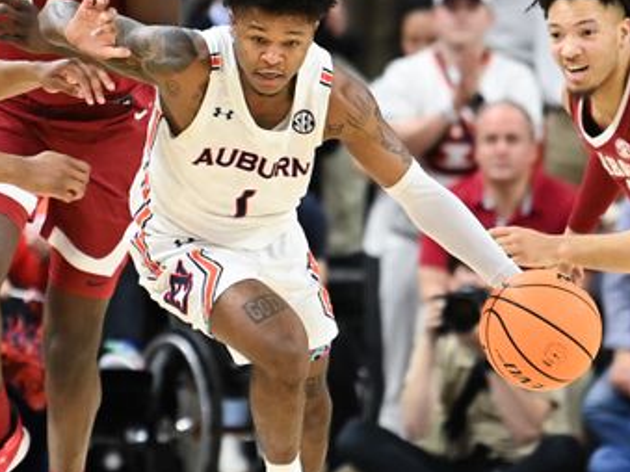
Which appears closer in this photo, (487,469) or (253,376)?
(253,376)

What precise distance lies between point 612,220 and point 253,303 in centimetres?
827

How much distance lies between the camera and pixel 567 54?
13.3 meters

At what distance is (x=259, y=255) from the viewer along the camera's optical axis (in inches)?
511

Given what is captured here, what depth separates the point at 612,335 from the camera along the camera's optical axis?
1951 centimetres

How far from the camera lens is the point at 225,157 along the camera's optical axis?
1277 cm

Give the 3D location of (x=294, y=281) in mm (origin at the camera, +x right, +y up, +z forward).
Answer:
(-56, -124, 12981)

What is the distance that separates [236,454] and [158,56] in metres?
7.91

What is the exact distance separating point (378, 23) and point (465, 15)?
3043 mm

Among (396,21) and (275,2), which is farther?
(396,21)

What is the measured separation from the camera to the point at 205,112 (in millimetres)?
12760

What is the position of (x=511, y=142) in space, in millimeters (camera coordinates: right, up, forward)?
(786, 375, 19026)

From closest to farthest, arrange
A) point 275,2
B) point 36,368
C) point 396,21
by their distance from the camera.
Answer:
point 275,2 → point 36,368 → point 396,21

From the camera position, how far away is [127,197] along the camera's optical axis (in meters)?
14.0

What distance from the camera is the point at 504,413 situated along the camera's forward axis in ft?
63.1

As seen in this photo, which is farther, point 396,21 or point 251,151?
point 396,21

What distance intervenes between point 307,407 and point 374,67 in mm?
9955

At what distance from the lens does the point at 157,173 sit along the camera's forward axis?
43.1ft

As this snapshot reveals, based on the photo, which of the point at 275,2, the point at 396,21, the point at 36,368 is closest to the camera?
the point at 275,2

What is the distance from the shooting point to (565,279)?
506 inches

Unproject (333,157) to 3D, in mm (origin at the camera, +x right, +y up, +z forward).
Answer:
(86, 364, 21946)

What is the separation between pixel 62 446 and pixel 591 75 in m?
1.87

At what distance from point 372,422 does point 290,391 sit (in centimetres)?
707
